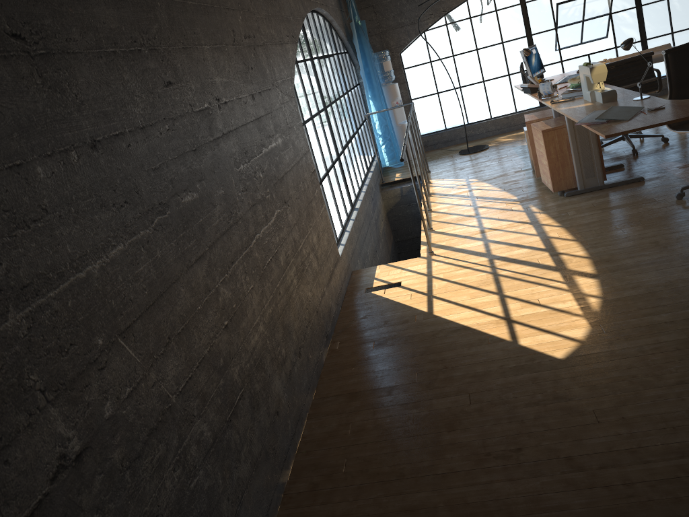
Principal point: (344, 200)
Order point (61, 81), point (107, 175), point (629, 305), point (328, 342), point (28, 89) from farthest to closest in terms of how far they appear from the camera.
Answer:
point (328, 342) > point (629, 305) > point (107, 175) > point (61, 81) > point (28, 89)

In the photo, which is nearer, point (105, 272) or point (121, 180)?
point (105, 272)

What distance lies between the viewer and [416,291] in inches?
148

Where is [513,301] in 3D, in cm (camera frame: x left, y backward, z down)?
(-93, -328, 56)

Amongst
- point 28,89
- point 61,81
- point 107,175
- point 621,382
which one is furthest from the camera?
point 621,382

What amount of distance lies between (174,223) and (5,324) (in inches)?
30.8

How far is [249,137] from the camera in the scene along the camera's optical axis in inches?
111

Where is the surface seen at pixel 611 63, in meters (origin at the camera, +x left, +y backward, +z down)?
(-2.37, -5.26, -1.21)

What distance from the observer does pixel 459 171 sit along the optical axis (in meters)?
6.58

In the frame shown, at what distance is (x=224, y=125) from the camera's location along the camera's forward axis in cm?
253

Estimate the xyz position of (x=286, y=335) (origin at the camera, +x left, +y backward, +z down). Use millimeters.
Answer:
(265, -2702, 613)

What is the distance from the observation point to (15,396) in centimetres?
114

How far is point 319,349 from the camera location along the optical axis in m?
3.16

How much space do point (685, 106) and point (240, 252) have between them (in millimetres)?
2713

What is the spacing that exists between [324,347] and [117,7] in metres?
2.08

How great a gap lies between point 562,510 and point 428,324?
1.47 meters

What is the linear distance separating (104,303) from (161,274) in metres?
0.30

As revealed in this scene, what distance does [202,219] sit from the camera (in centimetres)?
211

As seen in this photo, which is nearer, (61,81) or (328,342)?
(61,81)

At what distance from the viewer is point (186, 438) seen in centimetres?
169

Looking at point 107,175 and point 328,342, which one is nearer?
point 107,175

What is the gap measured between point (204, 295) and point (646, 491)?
1.53 metres

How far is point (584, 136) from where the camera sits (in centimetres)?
462
